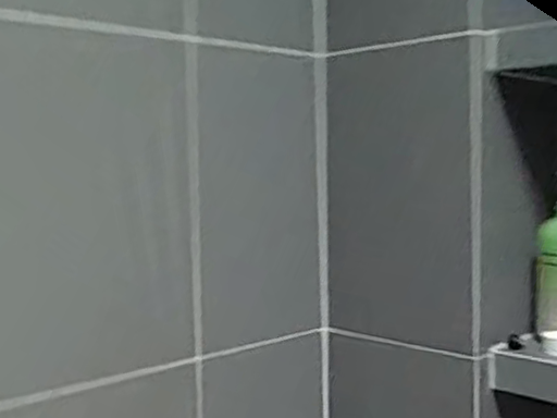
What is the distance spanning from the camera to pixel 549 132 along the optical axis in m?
1.182

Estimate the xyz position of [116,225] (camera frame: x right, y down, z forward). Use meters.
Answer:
(-0.199, 0.021, 0.917)

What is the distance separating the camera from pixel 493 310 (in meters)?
1.545

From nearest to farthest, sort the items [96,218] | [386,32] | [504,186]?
[96,218], [386,32], [504,186]

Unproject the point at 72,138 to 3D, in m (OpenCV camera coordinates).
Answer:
(-0.234, -0.080, 0.842)

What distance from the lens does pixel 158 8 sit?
1001mm

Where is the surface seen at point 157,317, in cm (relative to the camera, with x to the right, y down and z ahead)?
(-17.0, 15.2, 104.4)

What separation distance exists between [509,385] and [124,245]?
51.4cm

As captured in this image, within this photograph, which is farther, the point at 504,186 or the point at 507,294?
the point at 507,294

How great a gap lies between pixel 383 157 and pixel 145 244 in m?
0.550

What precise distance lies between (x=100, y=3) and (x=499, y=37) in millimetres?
538

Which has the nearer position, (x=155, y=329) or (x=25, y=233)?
(x=25, y=233)

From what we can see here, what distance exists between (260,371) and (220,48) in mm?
437

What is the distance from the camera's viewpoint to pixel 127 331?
3.474 ft

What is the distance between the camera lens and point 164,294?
1.009 meters

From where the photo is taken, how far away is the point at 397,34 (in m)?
1.083

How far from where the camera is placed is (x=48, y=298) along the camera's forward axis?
39.94 inches

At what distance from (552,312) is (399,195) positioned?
55.8 cm

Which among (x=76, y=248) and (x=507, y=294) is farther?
(x=507, y=294)

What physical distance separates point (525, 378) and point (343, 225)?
71.1 cm

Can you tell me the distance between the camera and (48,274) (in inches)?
38.66

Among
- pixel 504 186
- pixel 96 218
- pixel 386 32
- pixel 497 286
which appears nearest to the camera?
pixel 96 218

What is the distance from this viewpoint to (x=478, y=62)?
940mm
